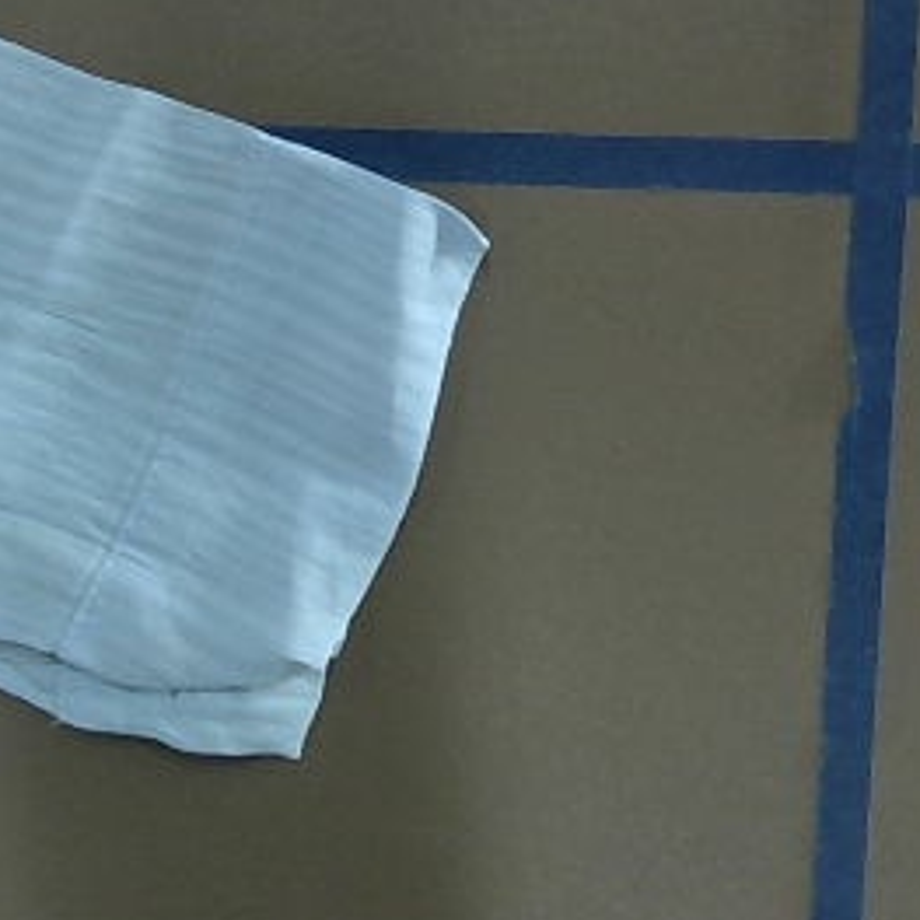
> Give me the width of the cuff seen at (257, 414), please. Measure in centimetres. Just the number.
5.0
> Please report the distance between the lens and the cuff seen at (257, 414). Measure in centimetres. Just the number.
31.8
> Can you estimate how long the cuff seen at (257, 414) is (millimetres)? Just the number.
119
